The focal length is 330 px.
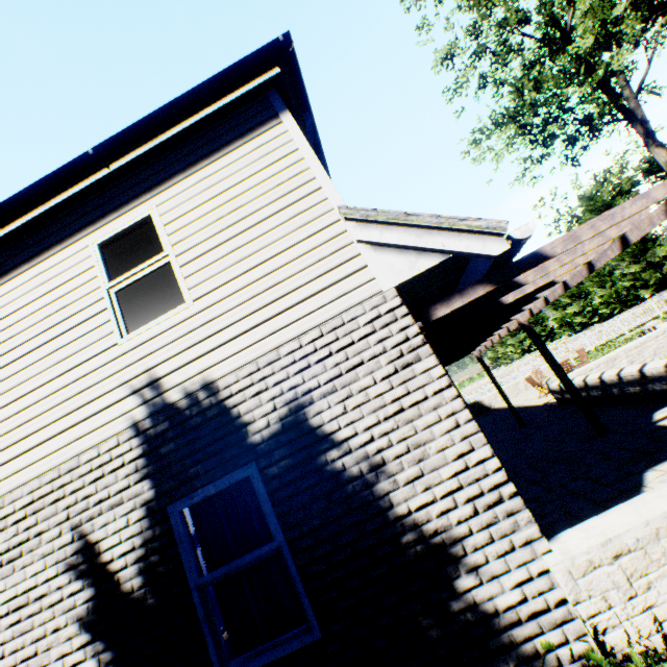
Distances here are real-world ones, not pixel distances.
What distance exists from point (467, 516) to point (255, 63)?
5.48 m

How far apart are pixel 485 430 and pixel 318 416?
13612 mm

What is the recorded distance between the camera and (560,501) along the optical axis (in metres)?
5.32

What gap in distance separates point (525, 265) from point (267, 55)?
13.0 ft

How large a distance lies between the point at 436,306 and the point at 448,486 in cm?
180

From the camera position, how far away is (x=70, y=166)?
421 centimetres

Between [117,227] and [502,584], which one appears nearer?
[502,584]

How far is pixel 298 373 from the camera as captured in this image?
3.50 meters

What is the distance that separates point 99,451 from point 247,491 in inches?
67.5

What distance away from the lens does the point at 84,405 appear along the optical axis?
3875mm

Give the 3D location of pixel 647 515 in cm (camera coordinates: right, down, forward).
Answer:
(250, 144, 265)

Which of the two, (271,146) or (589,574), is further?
(271,146)

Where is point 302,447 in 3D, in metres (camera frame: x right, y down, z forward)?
(-0.31, 1.13, 3.31)

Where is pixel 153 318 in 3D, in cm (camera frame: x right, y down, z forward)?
(-419, -35, 778)

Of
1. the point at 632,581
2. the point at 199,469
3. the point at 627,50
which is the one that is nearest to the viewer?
the point at 632,581

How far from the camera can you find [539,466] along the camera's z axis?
7.27 metres

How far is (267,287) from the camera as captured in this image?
12.5 ft

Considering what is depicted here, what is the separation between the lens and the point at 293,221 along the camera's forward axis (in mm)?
3936

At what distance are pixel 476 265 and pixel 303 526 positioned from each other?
10.8 feet

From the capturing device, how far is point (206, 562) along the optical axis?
3541mm

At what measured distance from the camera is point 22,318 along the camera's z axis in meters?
4.34

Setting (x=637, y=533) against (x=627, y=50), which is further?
(x=627, y=50)

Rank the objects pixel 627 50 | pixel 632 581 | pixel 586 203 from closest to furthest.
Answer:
1. pixel 632 581
2. pixel 627 50
3. pixel 586 203
